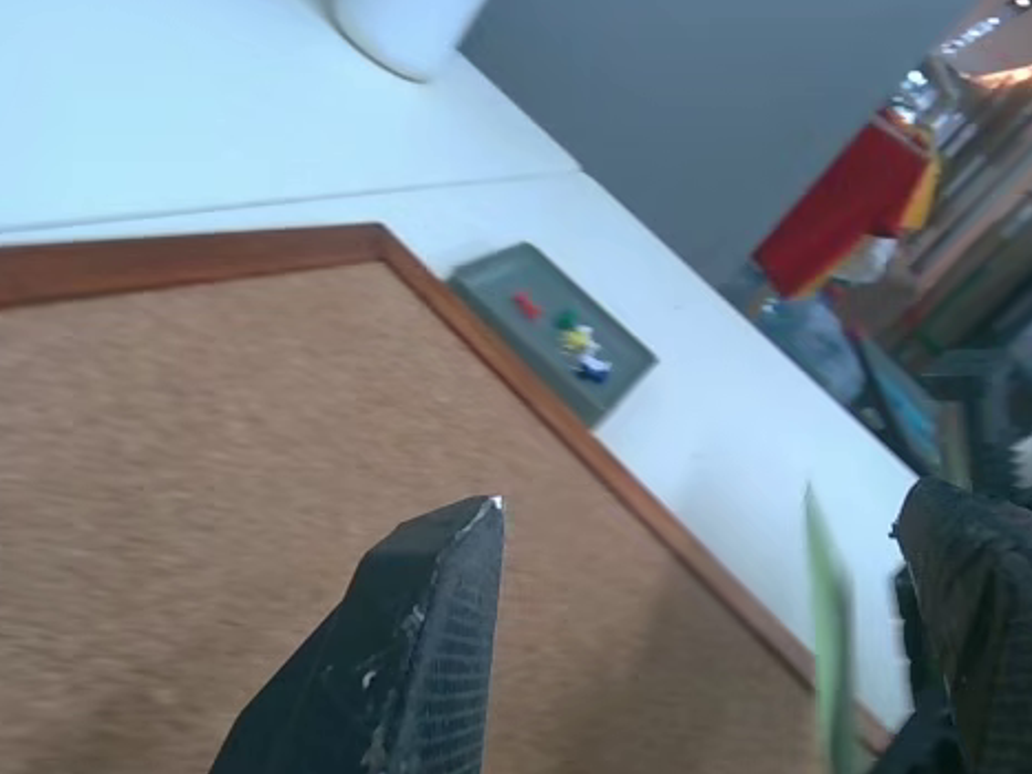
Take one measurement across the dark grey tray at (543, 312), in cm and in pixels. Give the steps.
Physical span ≈ 8.8 cm
Edge pixels: (488, 257), (624, 393)
Span in the image = √((624 - 488)² + (393 - 257)²) = 192 px
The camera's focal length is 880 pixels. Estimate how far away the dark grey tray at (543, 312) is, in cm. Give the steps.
Depth = focal length × physical span / span in the image = 880 × 8.8 / 192 = 40.3 cm
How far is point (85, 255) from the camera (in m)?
0.220
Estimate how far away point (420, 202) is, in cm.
41.6
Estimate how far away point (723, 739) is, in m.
0.256
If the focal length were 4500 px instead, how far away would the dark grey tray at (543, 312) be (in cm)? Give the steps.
Depth = focal length × physical span / span in the image = 4500 × 8.8 / 192 = 206.2 cm
